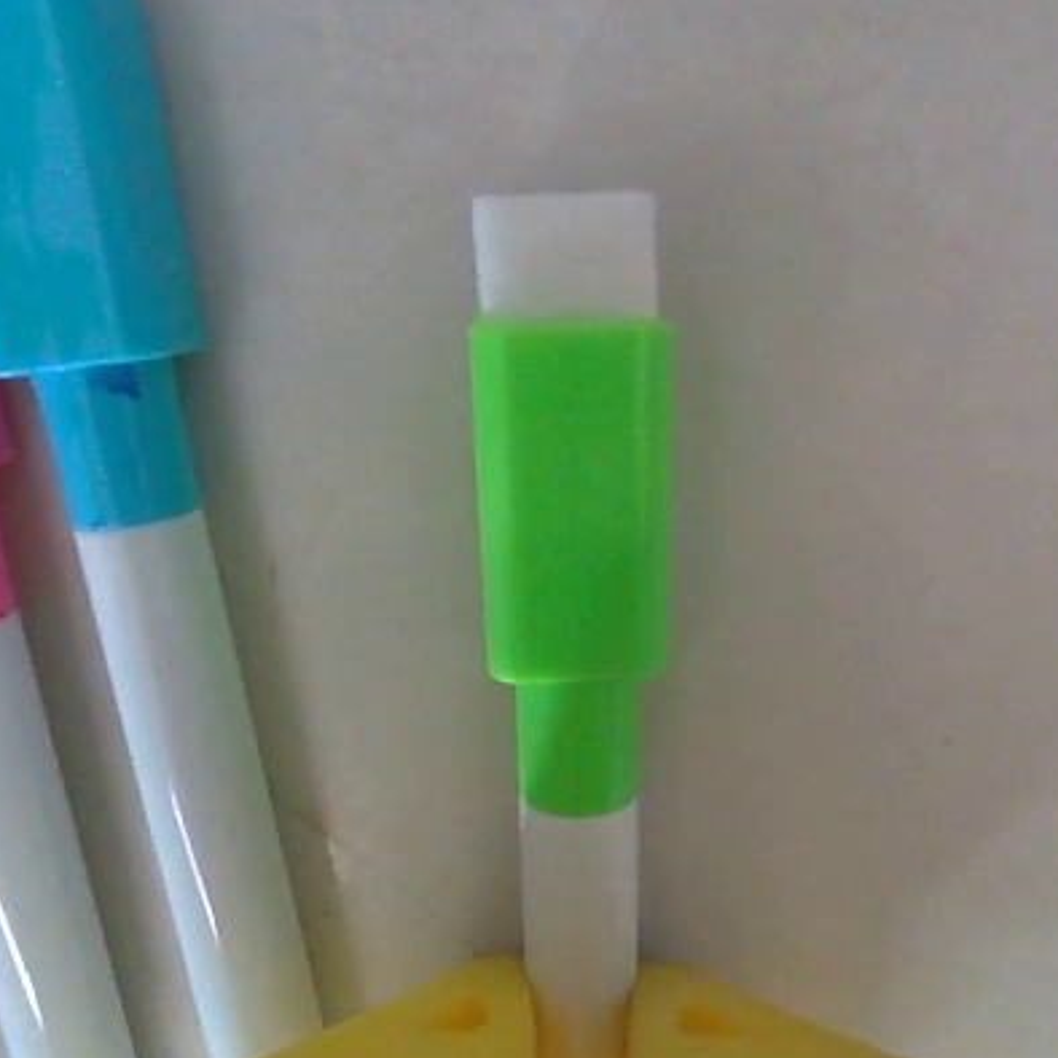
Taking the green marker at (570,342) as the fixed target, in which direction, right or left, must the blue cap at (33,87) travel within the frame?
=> right
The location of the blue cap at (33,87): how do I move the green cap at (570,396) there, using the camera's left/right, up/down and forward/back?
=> left by 3.2 cm, then up by 1.8 cm, then back by 0.5 cm
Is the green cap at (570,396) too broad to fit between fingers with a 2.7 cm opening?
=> no
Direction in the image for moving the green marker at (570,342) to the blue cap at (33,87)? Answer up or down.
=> up
